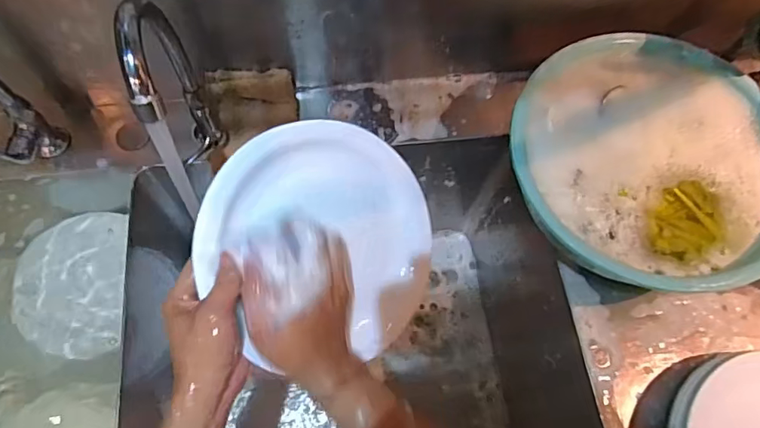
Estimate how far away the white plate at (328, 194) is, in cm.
48.1
